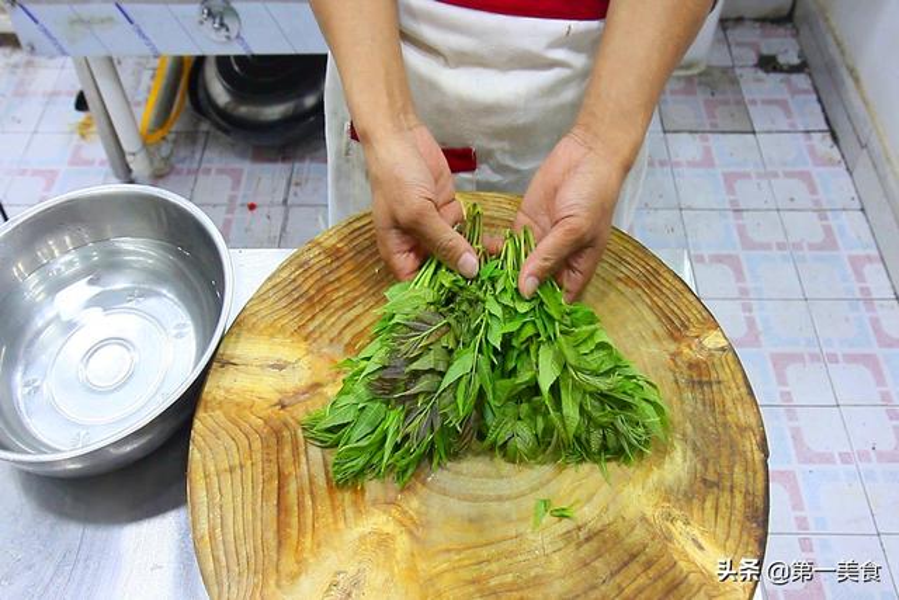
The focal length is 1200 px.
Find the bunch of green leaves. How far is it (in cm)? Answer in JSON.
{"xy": [486, 377], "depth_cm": 88.5}
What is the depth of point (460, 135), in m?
1.06
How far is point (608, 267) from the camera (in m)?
0.98
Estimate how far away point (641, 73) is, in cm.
95.5
